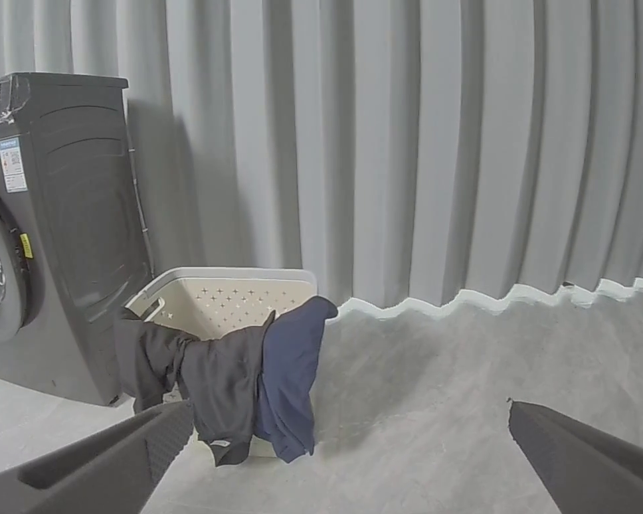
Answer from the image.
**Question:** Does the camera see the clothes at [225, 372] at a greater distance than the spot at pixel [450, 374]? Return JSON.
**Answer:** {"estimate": false}

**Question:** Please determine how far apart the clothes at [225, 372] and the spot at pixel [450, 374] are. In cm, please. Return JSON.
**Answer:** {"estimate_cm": 65.0}

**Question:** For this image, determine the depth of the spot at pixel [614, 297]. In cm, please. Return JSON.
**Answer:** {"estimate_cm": 116.2}

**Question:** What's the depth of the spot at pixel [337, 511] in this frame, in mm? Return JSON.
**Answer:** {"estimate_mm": 588}

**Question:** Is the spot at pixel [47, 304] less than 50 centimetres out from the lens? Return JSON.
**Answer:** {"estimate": false}

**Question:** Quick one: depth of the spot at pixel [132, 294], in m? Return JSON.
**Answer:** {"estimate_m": 0.961}

